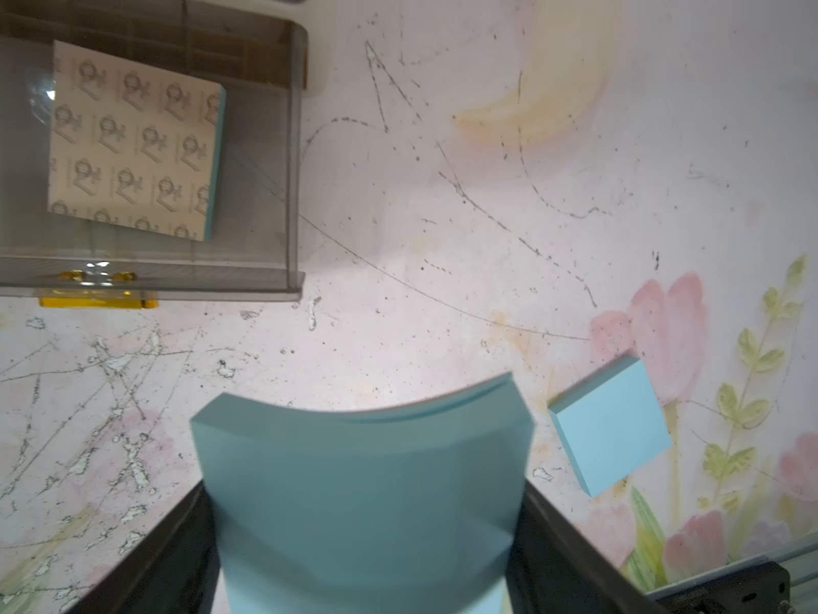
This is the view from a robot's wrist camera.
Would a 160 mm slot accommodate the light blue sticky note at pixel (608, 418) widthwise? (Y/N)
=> Y
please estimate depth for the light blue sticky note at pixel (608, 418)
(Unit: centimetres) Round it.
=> 26 cm
